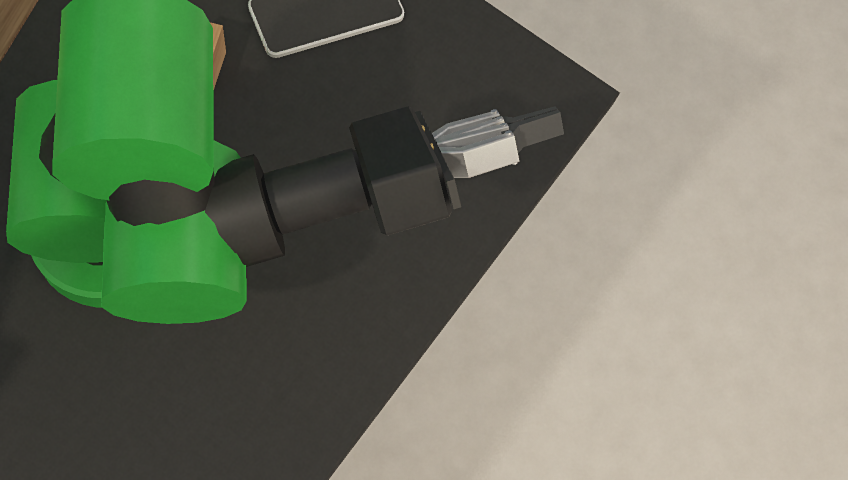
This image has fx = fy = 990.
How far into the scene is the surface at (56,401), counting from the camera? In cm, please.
81.8 centimeters
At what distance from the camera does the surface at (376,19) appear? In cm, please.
97.6 centimeters
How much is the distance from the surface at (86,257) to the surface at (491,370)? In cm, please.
115.7 centimeters
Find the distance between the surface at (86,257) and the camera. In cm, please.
76.2 centimeters
